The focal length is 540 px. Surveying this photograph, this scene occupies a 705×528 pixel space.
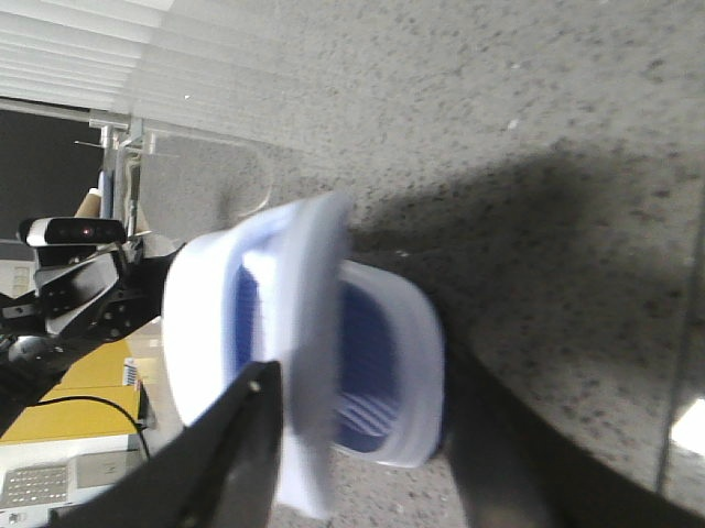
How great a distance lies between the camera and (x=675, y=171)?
140mm

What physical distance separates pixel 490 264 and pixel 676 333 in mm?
68

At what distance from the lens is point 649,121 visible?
0.148 meters

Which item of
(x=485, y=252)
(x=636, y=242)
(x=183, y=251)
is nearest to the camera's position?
(x=636, y=242)

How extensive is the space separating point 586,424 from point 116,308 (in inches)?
13.58

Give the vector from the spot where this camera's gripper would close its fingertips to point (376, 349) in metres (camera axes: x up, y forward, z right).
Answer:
(-0.001, 0.067, 0.006)

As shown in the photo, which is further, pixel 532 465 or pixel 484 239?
pixel 484 239

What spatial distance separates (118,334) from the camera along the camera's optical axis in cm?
41.3

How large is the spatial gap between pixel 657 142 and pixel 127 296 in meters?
0.364

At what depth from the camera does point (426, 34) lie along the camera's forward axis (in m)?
0.243

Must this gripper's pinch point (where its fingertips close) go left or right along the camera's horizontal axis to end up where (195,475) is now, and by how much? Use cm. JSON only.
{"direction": "left", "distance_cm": 2.3}

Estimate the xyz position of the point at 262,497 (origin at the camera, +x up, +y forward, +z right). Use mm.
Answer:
(-45, 99, -16)

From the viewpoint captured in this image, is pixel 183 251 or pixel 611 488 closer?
pixel 611 488

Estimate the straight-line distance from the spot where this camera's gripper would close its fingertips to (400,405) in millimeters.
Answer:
72

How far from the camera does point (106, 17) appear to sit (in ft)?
2.985

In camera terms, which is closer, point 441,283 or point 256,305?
point 256,305

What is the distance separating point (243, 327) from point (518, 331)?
0.297 feet

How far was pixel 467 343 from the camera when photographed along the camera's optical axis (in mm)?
203

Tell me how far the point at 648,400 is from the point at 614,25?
106mm

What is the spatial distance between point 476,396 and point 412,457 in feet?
0.367

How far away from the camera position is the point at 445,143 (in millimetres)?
224

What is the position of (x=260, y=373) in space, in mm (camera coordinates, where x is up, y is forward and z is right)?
(-23, 104, -17)

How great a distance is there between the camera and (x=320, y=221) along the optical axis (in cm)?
13.9

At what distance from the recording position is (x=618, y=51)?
158 mm

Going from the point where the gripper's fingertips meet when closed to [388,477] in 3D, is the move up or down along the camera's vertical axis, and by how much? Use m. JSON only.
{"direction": "down", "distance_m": 0.069}

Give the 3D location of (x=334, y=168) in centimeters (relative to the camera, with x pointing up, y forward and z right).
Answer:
(4.8, 31.3, -0.9)

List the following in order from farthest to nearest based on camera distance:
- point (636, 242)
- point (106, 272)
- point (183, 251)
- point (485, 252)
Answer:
point (106, 272) → point (183, 251) → point (485, 252) → point (636, 242)
